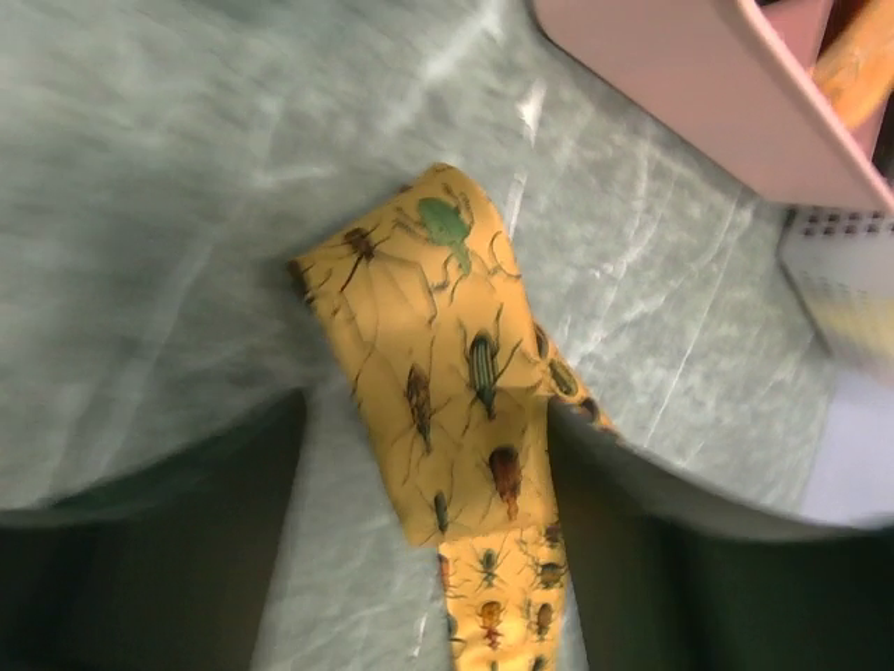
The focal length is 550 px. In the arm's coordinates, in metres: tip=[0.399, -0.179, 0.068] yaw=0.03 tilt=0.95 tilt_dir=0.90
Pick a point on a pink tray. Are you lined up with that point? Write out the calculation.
Pink tray: at (713, 66)
Where the gripper would land if it went straight down: (423, 404)
Offset right in the image ≈ 0.126 m
Offset up in the image ≈ 0.105 m
Image right, in the arm's axes = (cos(yaw), sin(yaw)) = (cos(0.03), sin(0.03)) = (1.000, 0.030)
Image up, in the arm's axes = (-sin(yaw), cos(yaw)) = (-0.030, 1.000)
Move = offset right * image right + offset up * image up = 0.126 * (1.000, 0.030) + 0.105 * (-0.030, 1.000) = (0.123, 0.109) m
New position = tip + move = (0.399, -0.179) + (0.123, 0.109) = (0.522, -0.070) m
Distance to move = sqrt(0.123^2 + 0.109^2) = 0.164 m
Lined up (within 0.02 m)? 0.164 >= 0.02, so no
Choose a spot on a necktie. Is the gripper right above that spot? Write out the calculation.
Necktie: at (414, 292)
Where the gripper would land if it went straight down: (423, 404)
Offset right in the image ≈ -0.004 m
Offset up in the image ≈ 0.030 m
Image right, in the arm's axes = (cos(yaw), sin(yaw)) = (cos(0.03), sin(0.03)) = (1.000, 0.030)
Image up, in the arm's axes = (-sin(yaw), cos(yaw)) = (-0.030, 1.000)
Move = offset right * image right + offset up * image up = -0.004 * (1.000, 0.030) + 0.030 * (-0.030, 1.000) = (-0.005, 0.030) m
New position = tip + move = (0.399, -0.179) + (-0.005, 0.030) = (0.394, -0.149) m
Distance to move = sqrt((-0.005)^2 + 0.030^2) = 0.030 m
Lined up (within 0.02 m)? 0.030 >= 0.02, so no
